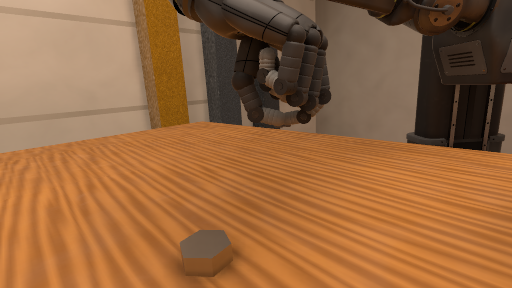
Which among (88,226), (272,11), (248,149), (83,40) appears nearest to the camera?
(272,11)

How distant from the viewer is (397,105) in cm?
248.8

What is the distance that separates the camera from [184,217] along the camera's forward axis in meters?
0.29

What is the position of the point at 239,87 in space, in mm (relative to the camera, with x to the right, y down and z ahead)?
(-13, -45, 205)

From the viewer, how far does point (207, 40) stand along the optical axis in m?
1.59

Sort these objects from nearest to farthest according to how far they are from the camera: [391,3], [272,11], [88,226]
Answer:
1. [272,11]
2. [88,226]
3. [391,3]

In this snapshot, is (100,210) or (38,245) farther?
(100,210)

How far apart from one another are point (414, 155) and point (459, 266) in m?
0.31

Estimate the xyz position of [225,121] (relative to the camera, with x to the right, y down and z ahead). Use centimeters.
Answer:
(-19.8, -14.6, 166.3)

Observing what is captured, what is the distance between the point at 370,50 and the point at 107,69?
235.4cm

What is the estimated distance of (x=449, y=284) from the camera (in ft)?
0.57

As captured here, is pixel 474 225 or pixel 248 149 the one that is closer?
pixel 474 225

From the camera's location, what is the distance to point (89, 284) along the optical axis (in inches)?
7.61

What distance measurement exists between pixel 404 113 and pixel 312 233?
2633mm

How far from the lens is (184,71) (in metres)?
1.57

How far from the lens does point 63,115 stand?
3.874ft

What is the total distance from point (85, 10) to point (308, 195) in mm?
1400

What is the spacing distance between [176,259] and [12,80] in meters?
1.30

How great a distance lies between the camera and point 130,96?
1.37 m

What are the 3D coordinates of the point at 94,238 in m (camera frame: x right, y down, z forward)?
(-0.161, 0.094, 0.255)

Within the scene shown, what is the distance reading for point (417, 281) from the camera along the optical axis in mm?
178

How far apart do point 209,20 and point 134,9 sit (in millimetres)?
1429

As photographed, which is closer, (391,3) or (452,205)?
(452,205)
